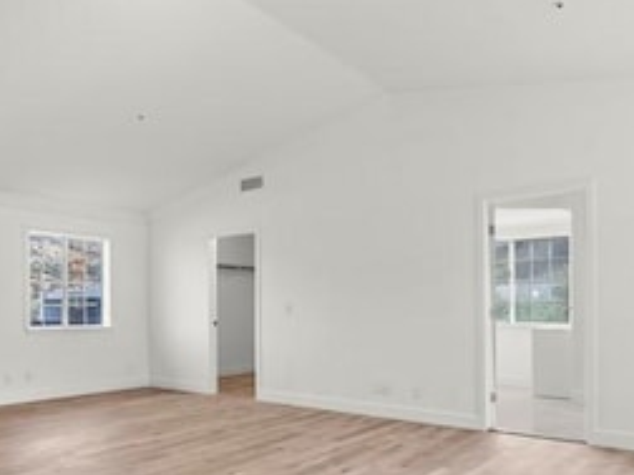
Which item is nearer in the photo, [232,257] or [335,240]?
[335,240]

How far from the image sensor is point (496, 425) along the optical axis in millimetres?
6325

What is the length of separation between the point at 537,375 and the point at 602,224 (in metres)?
3.25

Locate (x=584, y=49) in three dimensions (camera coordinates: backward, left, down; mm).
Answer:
(-5245, -1883, -1321)

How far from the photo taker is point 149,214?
30.3ft

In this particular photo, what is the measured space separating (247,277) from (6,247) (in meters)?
4.80

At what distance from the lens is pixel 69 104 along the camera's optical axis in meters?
5.77

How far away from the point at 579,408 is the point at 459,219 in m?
2.80

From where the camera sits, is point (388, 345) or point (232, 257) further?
point (232, 257)

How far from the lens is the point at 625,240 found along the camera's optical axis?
5.70m

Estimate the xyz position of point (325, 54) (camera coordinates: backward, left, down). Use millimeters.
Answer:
(-5814, -11, -1533)

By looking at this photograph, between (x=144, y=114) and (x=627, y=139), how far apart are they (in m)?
4.24

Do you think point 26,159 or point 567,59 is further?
point 26,159

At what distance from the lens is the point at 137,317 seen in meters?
8.95

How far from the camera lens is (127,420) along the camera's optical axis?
6212 millimetres

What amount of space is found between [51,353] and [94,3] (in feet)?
16.1

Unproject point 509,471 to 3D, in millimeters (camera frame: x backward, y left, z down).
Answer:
(-4668, -1345, 1710)

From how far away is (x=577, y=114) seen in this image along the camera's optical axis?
606 cm

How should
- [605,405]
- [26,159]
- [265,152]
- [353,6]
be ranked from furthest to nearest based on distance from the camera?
[265,152], [26,159], [605,405], [353,6]

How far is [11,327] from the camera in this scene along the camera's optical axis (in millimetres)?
7285

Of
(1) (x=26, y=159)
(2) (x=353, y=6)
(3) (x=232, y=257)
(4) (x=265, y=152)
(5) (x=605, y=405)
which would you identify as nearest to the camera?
(2) (x=353, y=6)

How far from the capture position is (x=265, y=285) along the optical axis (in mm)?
7818

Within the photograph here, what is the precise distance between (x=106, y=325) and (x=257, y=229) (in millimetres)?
2598
